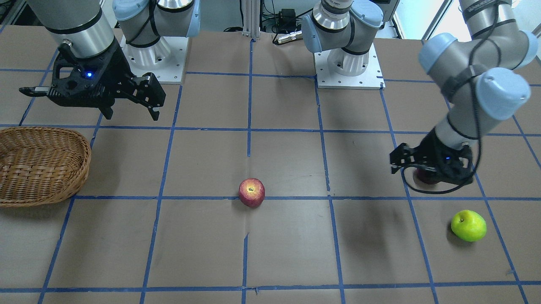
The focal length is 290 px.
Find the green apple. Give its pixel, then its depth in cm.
(468, 225), 76.8 cm
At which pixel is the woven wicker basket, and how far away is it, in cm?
(39, 166), 85.4 cm
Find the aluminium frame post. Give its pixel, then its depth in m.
(250, 9), 1.090 m
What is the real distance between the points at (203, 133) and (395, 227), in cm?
64.7
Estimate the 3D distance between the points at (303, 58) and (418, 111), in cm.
46.6
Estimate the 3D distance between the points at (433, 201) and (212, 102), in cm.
77.2
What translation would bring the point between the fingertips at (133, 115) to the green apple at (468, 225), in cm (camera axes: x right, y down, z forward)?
78.6, 26.2, 19.1
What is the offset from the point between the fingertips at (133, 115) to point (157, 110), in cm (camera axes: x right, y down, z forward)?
5.6, -0.6, -2.5
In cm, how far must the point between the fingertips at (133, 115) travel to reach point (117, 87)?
9.5
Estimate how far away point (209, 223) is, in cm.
81.1
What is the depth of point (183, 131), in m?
0.953
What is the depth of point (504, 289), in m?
0.766
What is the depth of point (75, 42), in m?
0.392
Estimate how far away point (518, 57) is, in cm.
55.0
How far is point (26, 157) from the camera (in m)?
0.864
